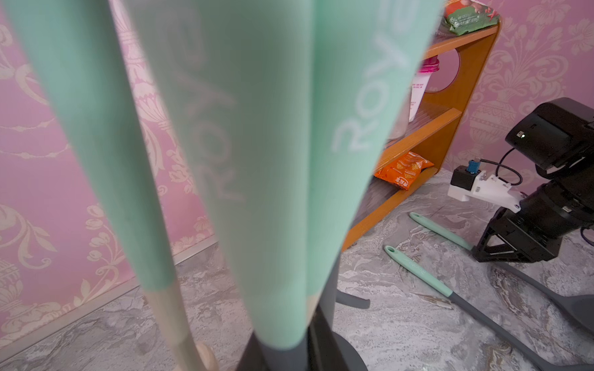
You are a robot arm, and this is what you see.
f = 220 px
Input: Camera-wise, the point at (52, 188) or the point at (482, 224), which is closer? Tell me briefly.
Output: Closer: the point at (52, 188)
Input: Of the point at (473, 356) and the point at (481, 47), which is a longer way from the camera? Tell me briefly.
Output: The point at (481, 47) sits farther back.
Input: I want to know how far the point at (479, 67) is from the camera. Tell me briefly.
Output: Estimated at 408mm.
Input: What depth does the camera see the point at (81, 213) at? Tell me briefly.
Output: 308mm.
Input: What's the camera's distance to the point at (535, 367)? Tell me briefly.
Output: Roughly 288mm from the viewpoint.
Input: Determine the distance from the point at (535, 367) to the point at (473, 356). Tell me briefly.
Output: ~70mm
